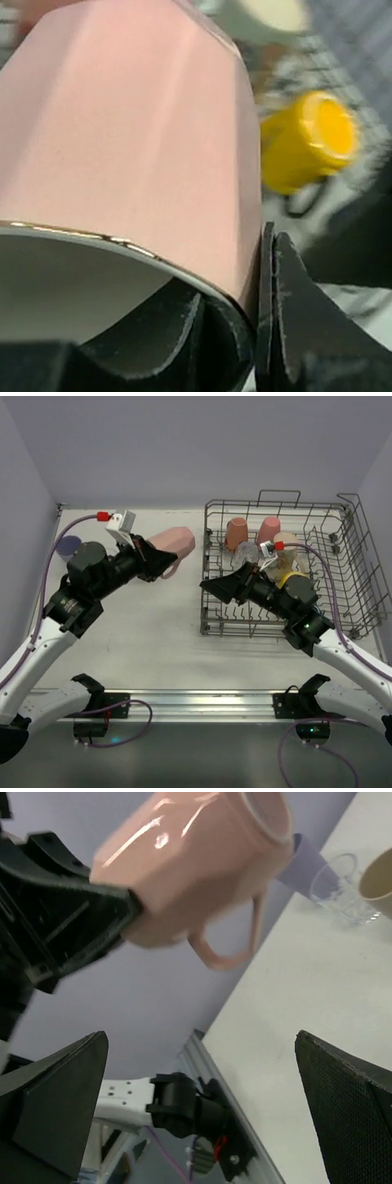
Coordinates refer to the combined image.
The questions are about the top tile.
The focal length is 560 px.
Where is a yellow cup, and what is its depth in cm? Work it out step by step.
Pixel: (309, 137)
Edges: (270, 114), (332, 176)
Size in the image = √((332 - 270)² + (176 - 114)²) = 88 px
Actual size ≈ 8.7 cm
Distance from the camera = focal length × actual size / size in the image = 560 × 8.7 / 88 = 55.4 cm
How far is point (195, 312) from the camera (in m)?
0.091
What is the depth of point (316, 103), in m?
0.545
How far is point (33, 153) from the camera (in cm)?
10.1
